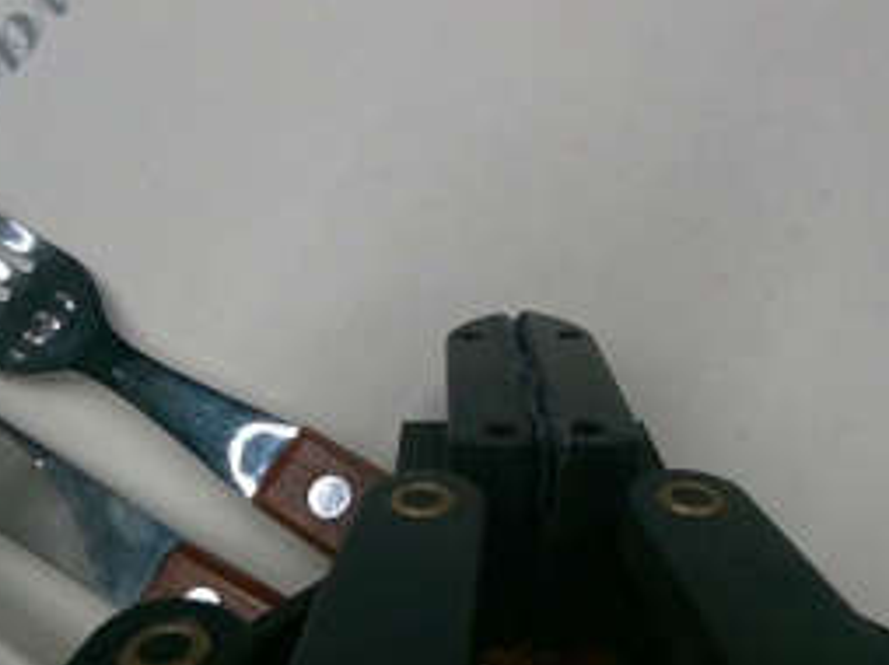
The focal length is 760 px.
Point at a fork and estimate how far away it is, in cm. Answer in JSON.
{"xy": [5, 302], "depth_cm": 13.0}
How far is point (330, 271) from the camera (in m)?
0.12
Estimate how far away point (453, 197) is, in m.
0.12
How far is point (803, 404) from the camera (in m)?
0.10
